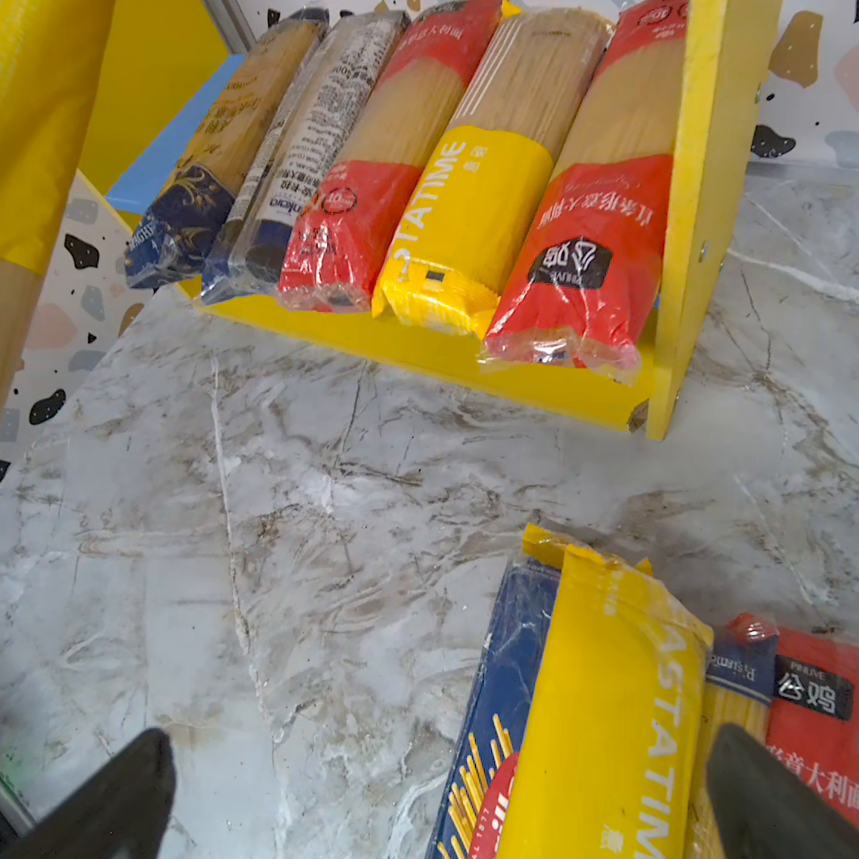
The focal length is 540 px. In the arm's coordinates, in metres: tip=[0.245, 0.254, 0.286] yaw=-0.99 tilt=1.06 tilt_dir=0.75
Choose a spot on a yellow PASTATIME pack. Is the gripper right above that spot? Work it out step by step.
Yellow PASTATIME pack: at (591, 851)
Where the gripper would land: (554, 789)
Gap right in the image ≈ 0.013 m
Gap up in the image ≈ -0.022 m
Image right, in the arm's axes = (cos(yaw), sin(yaw)) = (cos(-0.99), sin(-0.99)) = (0.549, -0.836)
Image up, in the arm's axes = (-sin(yaw), cos(yaw)) = (0.836, 0.549)
Move = gap right * image right + gap up * image up = 0.013 * (0.549, -0.836) + (-0.022) * (0.836, 0.549) = (-0.011, -0.023) m
Target = tip + move = (0.245, 0.254) + (-0.011, -0.023) = (0.234, 0.231) m
Length of the move = sqrt((-0.011)^2 + (-0.023)^2) = 0.025 m
Lined up (within 0.02 m)? 0.025 >= 0.02, so no
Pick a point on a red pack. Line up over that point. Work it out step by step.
Red pack: at (833, 730)
Where the gripper would land: (554, 789)
Gap right in the image ≈ 0.135 m
Gap up in the image ≈ 0.023 m
Image right, in the arm's axes = (cos(yaw), sin(yaw)) = (cos(-0.99), sin(-0.99)) = (0.549, -0.836)
Image up, in the arm's axes = (-sin(yaw), cos(yaw)) = (0.836, 0.549)
Move = gap right * image right + gap up * image up = 0.135 * (0.549, -0.836) + 0.023 * (0.836, 0.549) = (0.093, -0.100) m
Target = tip + move = (0.245, 0.254) + (0.093, -0.100) = (0.338, 0.154) m
Length of the move = sqrt(0.093^2 + (-0.100)^2) = 0.137 m
Lined up before the move (within 0.02 m)? 0.137 >= 0.02, so no
